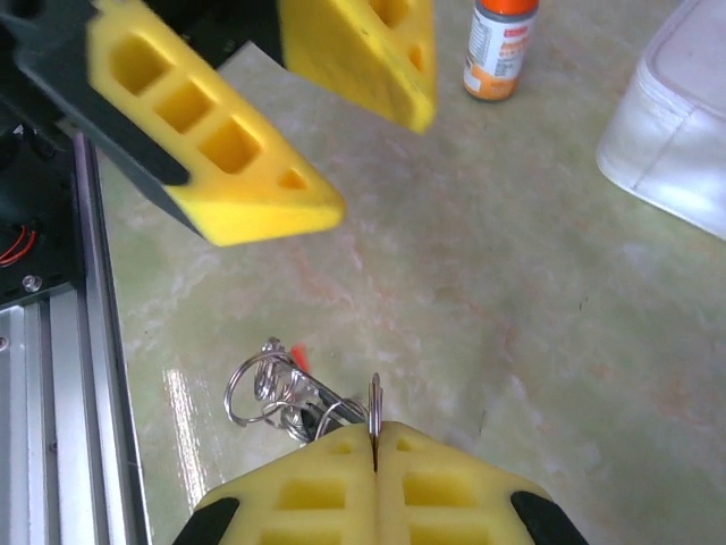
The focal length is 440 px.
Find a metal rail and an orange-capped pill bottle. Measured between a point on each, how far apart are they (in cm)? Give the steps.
Metal rail: pixel (45, 376), depth ≈ 32.8 cm
Orange-capped pill bottle: pixel (499, 47), depth ≈ 37.8 cm
Gap in the image plane ≈ 44.8 cm
Depth gap = 37.8 - 32.8 = 5.0 cm
Distance = √(gap in the image plane² + depth gap²) = √(44.8² + 5.0²) = 45.1 cm
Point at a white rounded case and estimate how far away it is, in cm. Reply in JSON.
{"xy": [672, 126], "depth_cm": 31.1}
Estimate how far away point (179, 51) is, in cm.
9.1
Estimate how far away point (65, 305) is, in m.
0.35
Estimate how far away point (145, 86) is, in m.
0.10
